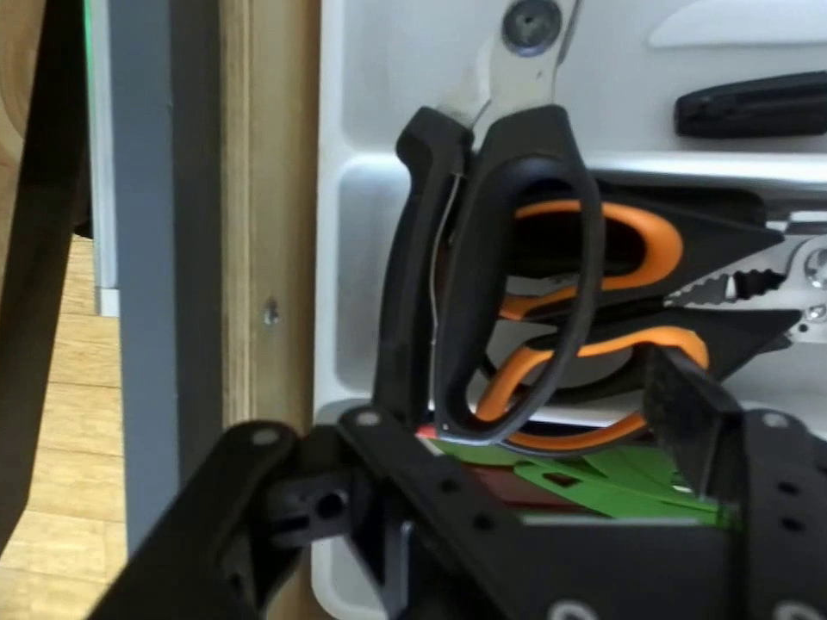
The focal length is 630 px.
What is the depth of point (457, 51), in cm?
25.6
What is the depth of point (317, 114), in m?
0.242
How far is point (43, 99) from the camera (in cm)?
34.2
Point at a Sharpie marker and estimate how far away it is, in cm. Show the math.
Pixel: (802, 104)
Edges: (813, 72), (819, 134)
Size in pixels = sqrt((819 - 813)^2 + (134 - 72)^2) = 62 px
True size ≈ 2.1 cm
Distance = focal length * true size / size in pixels = 630 * 2.1 / 62 = 21.3 cm
